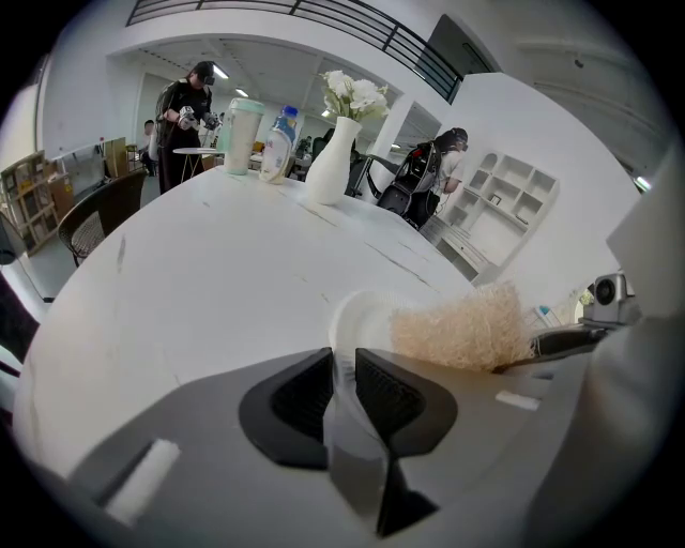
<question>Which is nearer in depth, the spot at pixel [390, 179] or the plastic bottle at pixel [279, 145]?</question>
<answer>Weighing the spot at pixel [390, 179] against the plastic bottle at pixel [279, 145] for camera distance, the nearer is the plastic bottle at pixel [279, 145].</answer>
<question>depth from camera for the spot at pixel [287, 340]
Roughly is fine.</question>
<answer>From the look of it, the spot at pixel [287, 340] is 110 millimetres from the camera.</answer>
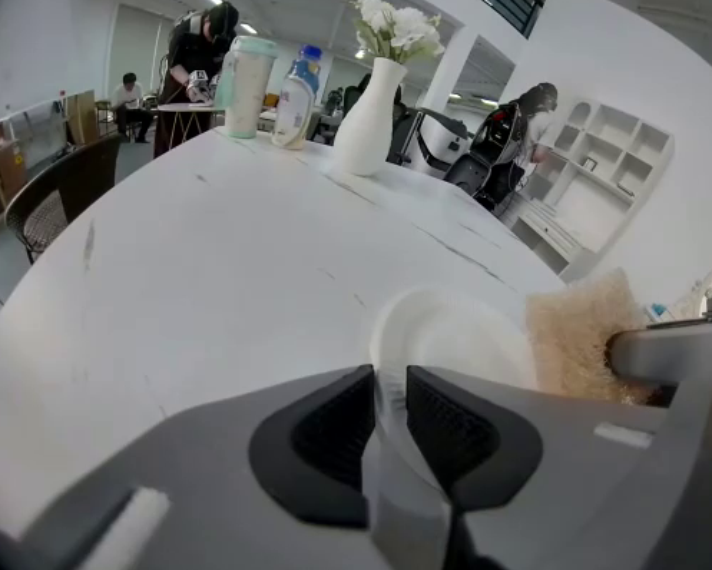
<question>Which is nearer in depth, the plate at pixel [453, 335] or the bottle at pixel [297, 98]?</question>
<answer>Weighing the plate at pixel [453, 335] against the bottle at pixel [297, 98] for camera distance, the nearer is the plate.</answer>
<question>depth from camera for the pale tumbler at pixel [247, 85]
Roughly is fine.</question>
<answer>From the look of it, the pale tumbler at pixel [247, 85] is 283 millimetres from the camera.</answer>
